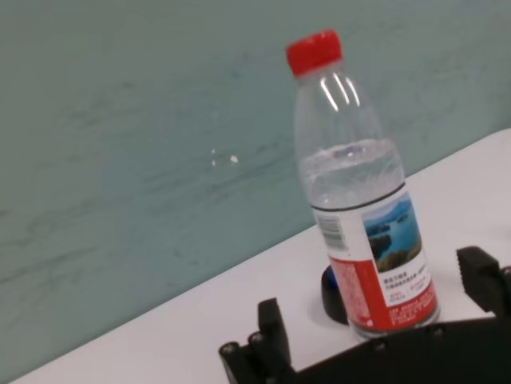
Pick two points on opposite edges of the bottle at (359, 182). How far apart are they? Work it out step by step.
Real span ~ 6.2 cm
Edges: (308, 200), (402, 168)
Span in the image = sqrt((402 - 308)**2 + (200 - 168)**2) = 99 px
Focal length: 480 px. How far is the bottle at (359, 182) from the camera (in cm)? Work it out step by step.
Depth = focal length * real span / span in the image = 480 * 6.2 / 99 = 30.1 cm
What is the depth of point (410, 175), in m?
0.706
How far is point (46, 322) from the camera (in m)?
0.504
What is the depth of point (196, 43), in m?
0.538
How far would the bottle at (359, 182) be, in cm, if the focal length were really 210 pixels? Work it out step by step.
Depth = focal length * real span / span in the image = 210 * 6.2 / 99 = 13.2 cm
